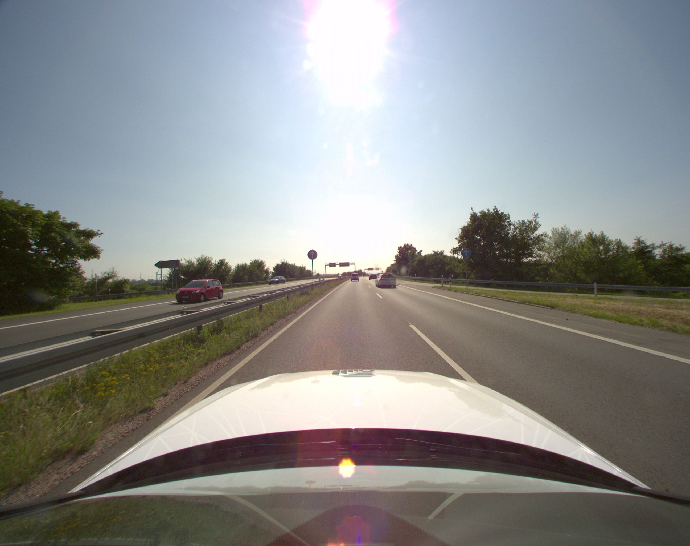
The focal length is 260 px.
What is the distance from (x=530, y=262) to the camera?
2920 centimetres

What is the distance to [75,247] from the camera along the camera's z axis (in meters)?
15.5

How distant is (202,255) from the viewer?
4423cm

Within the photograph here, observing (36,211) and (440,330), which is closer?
(440,330)

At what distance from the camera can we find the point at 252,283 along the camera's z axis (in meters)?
48.0

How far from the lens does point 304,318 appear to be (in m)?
8.89

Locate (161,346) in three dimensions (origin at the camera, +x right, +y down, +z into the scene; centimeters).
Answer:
(-403, 158, 552)

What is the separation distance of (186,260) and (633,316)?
162ft

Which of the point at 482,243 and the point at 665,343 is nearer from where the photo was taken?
the point at 665,343

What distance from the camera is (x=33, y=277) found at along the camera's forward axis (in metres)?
14.7

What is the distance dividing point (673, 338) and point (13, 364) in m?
10.9

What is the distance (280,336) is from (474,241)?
3293 centimetres

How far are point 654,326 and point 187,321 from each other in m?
11.5

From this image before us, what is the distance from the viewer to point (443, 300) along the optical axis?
1338cm

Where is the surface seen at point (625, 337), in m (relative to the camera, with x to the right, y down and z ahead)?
(6.04, 1.44, 5.66)

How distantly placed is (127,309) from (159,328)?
43.6ft

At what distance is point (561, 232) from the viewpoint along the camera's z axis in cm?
3761

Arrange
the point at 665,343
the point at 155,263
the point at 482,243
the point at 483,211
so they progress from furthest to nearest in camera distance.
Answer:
the point at 483,211 → the point at 482,243 → the point at 155,263 → the point at 665,343

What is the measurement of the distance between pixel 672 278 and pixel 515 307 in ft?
94.8

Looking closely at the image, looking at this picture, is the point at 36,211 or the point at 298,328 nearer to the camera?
the point at 298,328

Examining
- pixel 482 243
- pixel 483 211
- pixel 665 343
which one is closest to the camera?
pixel 665 343

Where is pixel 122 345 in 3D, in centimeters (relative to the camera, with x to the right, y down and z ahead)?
(-326, 104, 370)

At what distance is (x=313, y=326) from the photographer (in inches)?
291
